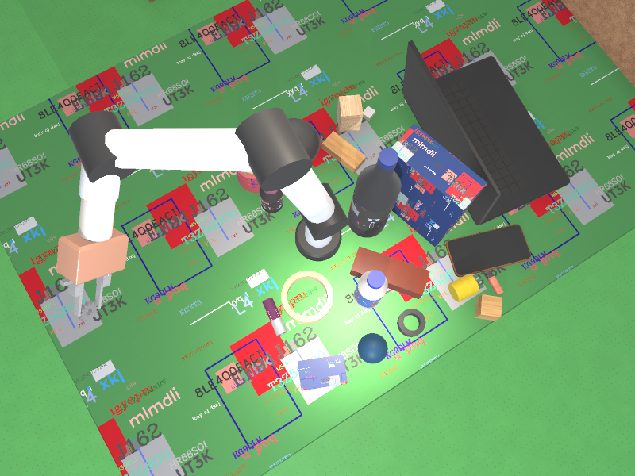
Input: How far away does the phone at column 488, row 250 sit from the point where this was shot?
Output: About 1.24 m.
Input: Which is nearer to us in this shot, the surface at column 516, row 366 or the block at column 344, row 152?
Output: The block at column 344, row 152.
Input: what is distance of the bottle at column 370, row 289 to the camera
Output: About 1.09 m.
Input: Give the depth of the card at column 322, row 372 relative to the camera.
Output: About 1.17 m.
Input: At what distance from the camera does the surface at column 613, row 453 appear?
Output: About 1.84 m.
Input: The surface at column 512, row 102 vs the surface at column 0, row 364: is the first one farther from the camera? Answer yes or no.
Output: No.
